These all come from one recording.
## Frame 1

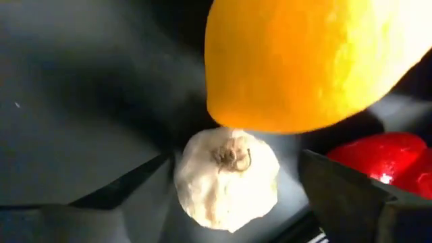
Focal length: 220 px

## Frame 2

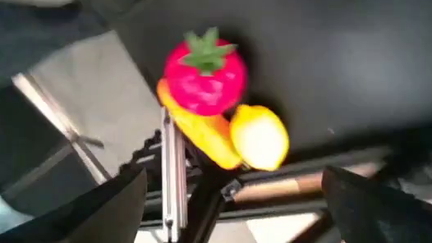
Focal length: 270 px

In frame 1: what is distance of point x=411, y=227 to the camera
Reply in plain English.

From where the picture was taken, point x=411, y=227 is about 51 mm away.

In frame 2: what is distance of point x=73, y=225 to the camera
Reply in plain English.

Seen from the camera, point x=73, y=225 lies at a depth of 60 mm.

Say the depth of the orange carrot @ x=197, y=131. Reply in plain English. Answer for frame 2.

The camera is separated from the orange carrot @ x=197, y=131 by 279 mm.

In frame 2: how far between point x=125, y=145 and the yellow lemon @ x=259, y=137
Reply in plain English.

The vector from point x=125, y=145 to the yellow lemon @ x=259, y=137 has a length of 1414 mm.

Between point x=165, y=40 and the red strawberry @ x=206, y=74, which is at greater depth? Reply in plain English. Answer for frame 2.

Of point x=165, y=40 and the red strawberry @ x=206, y=74, the camera is farther from point x=165, y=40.

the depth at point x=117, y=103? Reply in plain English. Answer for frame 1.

The range from the camera to point x=117, y=103 is 100 mm.

